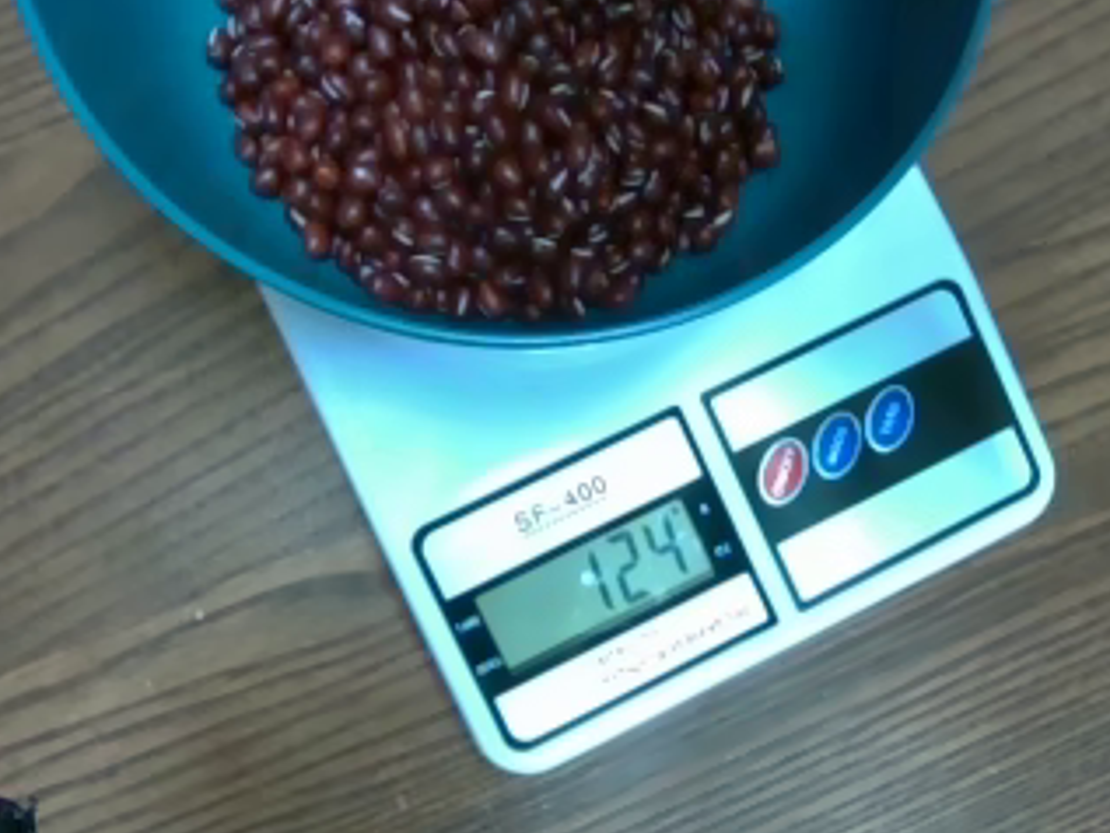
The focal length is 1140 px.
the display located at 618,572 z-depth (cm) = 26
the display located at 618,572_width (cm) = 2
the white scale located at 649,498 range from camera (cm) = 26
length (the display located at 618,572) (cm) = 5
